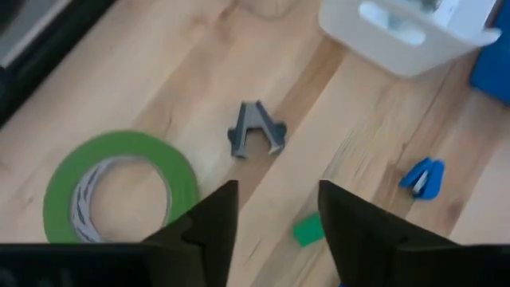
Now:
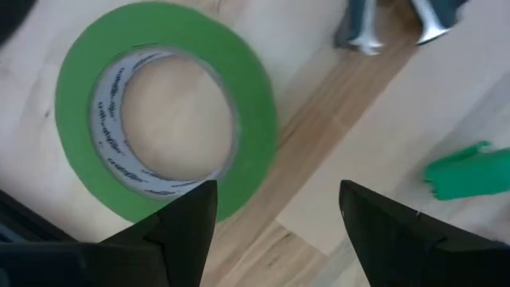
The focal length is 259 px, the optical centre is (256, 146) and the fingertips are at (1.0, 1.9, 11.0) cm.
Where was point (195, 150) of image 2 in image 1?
[140, 222]
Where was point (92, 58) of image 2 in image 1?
[81, 161]
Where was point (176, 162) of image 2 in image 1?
[125, 232]
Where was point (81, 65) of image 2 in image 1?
[72, 165]
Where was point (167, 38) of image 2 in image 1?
[133, 151]
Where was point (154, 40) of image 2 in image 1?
[124, 152]
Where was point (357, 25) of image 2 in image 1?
[237, 145]
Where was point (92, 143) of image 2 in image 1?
[67, 216]
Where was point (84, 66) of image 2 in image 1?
[74, 166]
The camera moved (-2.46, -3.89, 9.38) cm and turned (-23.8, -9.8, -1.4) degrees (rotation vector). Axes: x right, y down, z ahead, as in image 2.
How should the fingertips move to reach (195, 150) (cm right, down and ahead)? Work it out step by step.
Same point in image 1: (140, 222)
Lens distortion: small
Corrected for the turn = (140, 222) rotated by (23.8, 9.8, 1.4) degrees = (192, 109)
Disparity in y = 109 - 150 = -41 px
Pixels from centre = 109 - 146 = -37 px
Depth = (focal length × move down - pixels from centre × move ahead) / disparity = (259 × (-3.89) - (-37) × 9.38) / (-41) = (-1007.51 - (-347.06)) / (-41) = -660.45 / (-41) = 16.1 cm
Right of the camera = (x - centre x) × depth / focal length = (195 - 256) × 16.1 / 259 = -3.8 cm
Down from the camera = (y - centre y) × depth / focal length = (150 - 146) × 16.1 / 259 = 0.2 cm
Offset = (right, down, depth) - fingertips = (-3.8, 0.2, 16.1) - (1.0, 1.9, 11.0) = (-4.8, -1.7, 5.1) cm
Would the fingertips close on that exact spot? no
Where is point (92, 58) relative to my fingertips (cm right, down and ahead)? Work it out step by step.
Same point in image 1: (81, 161)
Lens distortion: small
Corrected for the turn = (81, 161) rotated by (23.8, 9.8, 1.4) degrees = (132, 49)
Disparity in x = 132 - 92 = 40 px
Pixels from centre = 132 - 256 = -124 px
Depth = (focal length × move right - pixels from centre × move ahead) / disparity = (259 × (-2.46) - (-124) × 9.38) / 40 = (-637.14 - (-1163.12)) / 40 = 525.98 / 40 = 13.1 cm
Right of the camera = (x - centre x) × depth / focal length = (92 - 256) × 13.1 / 259 = -8.3 cm
Down from the camera = (y - centre y) × depth / focal length = (58 - 146) × 13.1 / 259 = -4.5 cm
Offset = (right, down, depth) - fingertips = (-8.3, -4.5, 13.1) - (1.0, 1.9, 11.0) = (-9.3, -6.4, 2.1) cm
Would the fingertips close on that exact spot? no
